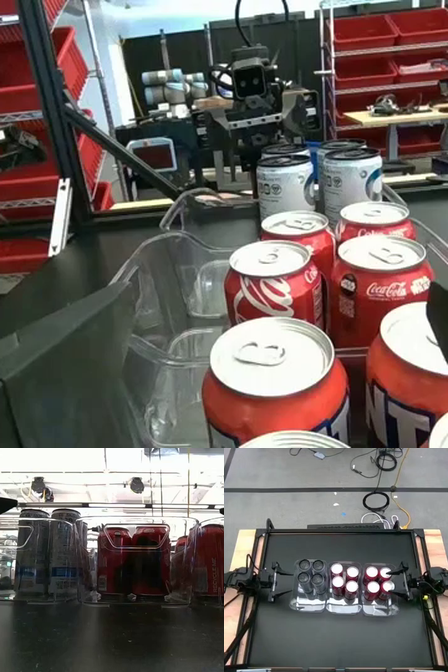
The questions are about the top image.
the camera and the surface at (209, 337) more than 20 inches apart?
No.

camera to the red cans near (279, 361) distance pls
Approximately 0.168 meters.

